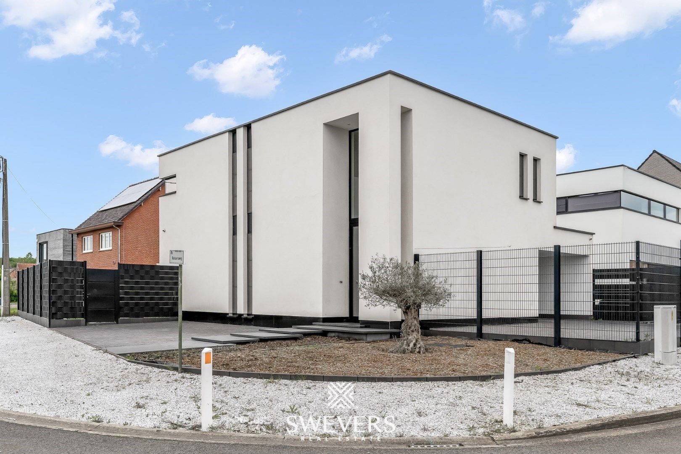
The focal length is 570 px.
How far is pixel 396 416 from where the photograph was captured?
6312 millimetres

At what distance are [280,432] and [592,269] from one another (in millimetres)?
9469

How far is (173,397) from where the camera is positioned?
7.36 m

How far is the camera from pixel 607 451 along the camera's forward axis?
5441mm

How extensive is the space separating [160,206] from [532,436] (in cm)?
2102

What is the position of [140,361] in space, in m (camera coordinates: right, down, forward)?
(-3.51, 2.36, 10.00)

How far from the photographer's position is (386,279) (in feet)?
38.3

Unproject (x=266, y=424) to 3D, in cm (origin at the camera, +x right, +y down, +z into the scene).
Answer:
(-79, 210, 605)

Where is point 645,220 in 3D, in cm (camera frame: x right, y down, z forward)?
(1479, -34, 2759)

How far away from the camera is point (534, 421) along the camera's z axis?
20.5ft

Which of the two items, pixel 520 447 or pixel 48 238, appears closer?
pixel 520 447

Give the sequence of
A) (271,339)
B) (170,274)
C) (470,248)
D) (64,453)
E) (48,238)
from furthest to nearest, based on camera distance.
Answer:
1. (48,238)
2. (170,274)
3. (470,248)
4. (271,339)
5. (64,453)

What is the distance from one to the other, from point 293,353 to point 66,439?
5493 millimetres

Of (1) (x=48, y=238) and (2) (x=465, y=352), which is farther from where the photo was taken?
(1) (x=48, y=238)

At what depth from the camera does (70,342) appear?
13758 mm

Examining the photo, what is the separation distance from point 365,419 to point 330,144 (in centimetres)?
1148

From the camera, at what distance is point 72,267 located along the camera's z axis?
19031mm

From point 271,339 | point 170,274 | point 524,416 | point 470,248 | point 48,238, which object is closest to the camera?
point 524,416

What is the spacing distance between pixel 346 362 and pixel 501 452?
4725 mm

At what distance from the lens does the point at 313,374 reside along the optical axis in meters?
8.40

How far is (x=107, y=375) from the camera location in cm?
900

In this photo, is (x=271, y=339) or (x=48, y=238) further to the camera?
(x=48, y=238)

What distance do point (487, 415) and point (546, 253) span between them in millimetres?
13985
